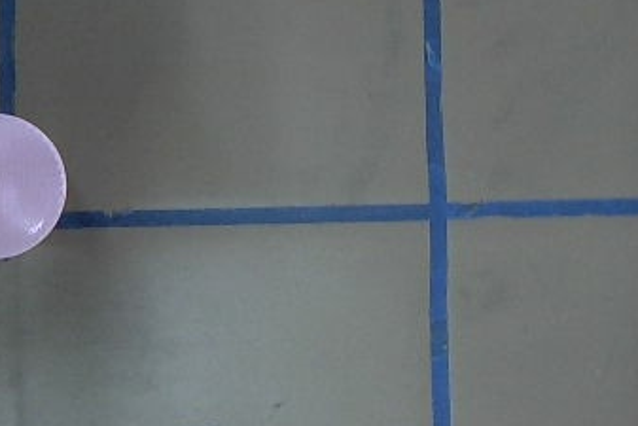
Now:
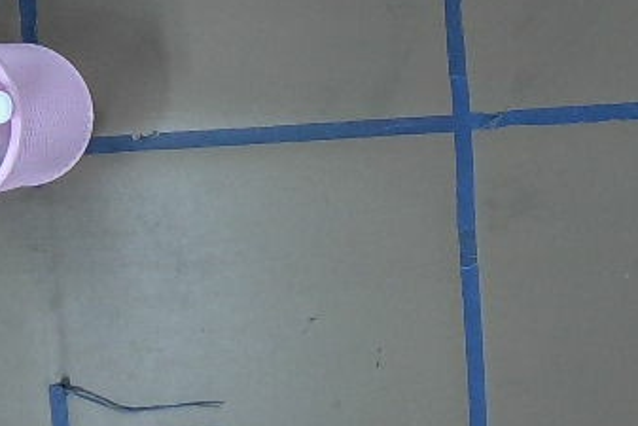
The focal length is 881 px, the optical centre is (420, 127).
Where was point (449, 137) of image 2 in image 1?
[424, 225]
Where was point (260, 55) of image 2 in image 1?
[239, 137]
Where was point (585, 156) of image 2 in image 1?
[560, 250]
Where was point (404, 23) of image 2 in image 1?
[384, 111]
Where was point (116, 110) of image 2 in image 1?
[90, 186]
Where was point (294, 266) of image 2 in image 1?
[262, 351]
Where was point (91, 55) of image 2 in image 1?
[69, 130]
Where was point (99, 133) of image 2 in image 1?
[71, 208]
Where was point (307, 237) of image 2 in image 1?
[277, 322]
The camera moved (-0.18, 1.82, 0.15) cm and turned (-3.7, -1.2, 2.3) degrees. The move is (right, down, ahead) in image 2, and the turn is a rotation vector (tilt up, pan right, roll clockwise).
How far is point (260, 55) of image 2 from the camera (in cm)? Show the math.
Same point in image 1: (239, 137)
Lens distortion: small
Without the rotation = (239, 137) rotated by (3.7, 1.2, -2.3) degrees = (257, 87)
Disparity in y = 87 - 55 = 32 px
Pixels from centre = 87 - 127 = -40 px
Depth = (focal length * move down - pixels from centre * move ahead) / disparity = (881 * 1.82 - (-40) * 0.15) / 32 = (1603.42 - (-6)) / 32 = 1609.42 / 32 = 50.3 cm
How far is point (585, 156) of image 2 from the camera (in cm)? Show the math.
Same point in image 1: (560, 250)
Lens distortion: small
Without the rotation = (560, 250) rotated by (3.7, 1.2, -2.3) degrees = (582, 187)
Disparity in y = 187 - 156 = 31 px
Pixels from centre = 187 - 127 = 60 px
Depth = (focal length * move down - pixels from centre * move ahead) / disparity = (881 * 1.82 - 60 * 0.15) / 31 = (1603.42 - 9) / 31 = 1594.42 / 31 = 51.4 cm
